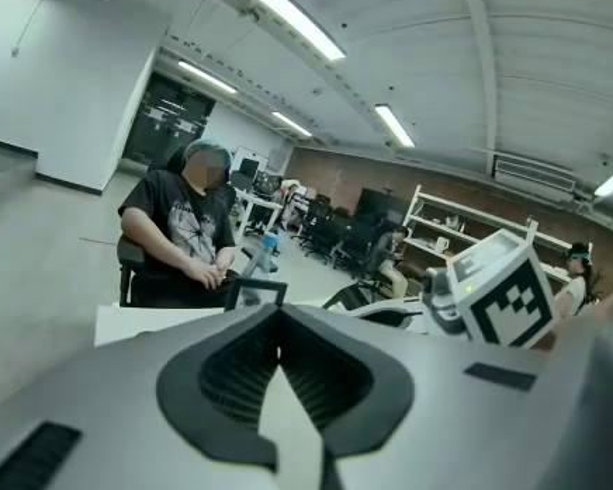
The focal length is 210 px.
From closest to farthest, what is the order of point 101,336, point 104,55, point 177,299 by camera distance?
point 101,336, point 177,299, point 104,55

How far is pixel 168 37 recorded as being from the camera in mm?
2072

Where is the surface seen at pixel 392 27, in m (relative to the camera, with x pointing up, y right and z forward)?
(1.980, 0.907, 1.309)

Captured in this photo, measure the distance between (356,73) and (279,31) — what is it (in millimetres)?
1193

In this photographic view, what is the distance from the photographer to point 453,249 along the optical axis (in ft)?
11.84

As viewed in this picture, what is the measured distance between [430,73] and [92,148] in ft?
14.78

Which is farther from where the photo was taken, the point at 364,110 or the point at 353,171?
the point at 353,171

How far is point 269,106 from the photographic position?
3934 millimetres

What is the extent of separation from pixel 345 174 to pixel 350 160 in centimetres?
40.4

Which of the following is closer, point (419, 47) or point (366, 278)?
point (419, 47)

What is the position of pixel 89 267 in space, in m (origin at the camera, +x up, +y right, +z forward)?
(-0.270, -1.703, 1.214)

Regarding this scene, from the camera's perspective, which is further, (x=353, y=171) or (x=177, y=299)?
(x=353, y=171)

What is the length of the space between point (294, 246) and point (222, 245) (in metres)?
3.44

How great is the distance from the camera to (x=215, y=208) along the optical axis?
977mm

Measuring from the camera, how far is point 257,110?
416.5 cm

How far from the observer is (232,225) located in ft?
12.54

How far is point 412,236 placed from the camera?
4.19 m

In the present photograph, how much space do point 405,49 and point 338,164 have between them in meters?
3.73

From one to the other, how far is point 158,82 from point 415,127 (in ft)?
18.46

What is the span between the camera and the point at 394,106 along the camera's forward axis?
279.2 cm

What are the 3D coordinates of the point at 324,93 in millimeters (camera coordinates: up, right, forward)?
(2625, 374, 3121)

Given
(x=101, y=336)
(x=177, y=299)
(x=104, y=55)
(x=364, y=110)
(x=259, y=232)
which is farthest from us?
(x=259, y=232)

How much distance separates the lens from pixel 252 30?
5.975ft
